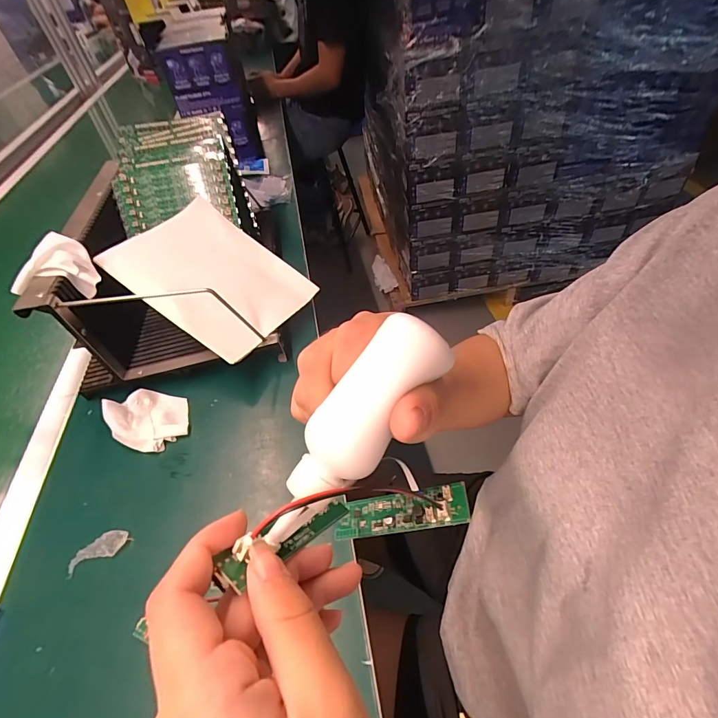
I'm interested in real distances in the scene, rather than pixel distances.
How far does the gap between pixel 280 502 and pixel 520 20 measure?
3.988 ft

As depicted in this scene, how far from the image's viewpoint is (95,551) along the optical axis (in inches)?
15.77

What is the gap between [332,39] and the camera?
1482mm

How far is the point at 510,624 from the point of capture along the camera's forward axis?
332 millimetres

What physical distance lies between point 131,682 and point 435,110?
127.3 cm

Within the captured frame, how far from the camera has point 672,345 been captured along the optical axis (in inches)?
8.93

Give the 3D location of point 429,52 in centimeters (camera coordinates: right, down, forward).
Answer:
(18.0, -78.6, 98.8)

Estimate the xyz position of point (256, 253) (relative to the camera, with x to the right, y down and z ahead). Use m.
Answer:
(-0.157, -0.162, 0.596)

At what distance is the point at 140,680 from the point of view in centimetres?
33.5

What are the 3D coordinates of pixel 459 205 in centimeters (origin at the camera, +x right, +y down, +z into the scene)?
(32.9, -50.4, 126.7)

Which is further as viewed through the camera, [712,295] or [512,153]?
[512,153]

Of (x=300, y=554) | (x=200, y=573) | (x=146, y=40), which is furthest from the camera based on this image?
(x=146, y=40)

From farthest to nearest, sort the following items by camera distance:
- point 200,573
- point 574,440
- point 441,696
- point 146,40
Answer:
point 146,40, point 441,696, point 574,440, point 200,573

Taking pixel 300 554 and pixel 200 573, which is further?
pixel 300 554

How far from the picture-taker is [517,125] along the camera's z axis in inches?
44.31

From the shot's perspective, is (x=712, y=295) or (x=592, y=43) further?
(x=592, y=43)

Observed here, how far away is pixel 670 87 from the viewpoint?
108.0 centimetres

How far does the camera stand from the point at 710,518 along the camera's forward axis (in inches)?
7.73

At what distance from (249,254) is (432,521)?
499 mm

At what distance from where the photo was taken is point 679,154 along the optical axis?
1.211 metres

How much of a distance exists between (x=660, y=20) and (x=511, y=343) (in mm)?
1241

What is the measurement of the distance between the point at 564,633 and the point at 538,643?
0.102 feet

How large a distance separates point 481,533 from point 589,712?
0.659ft
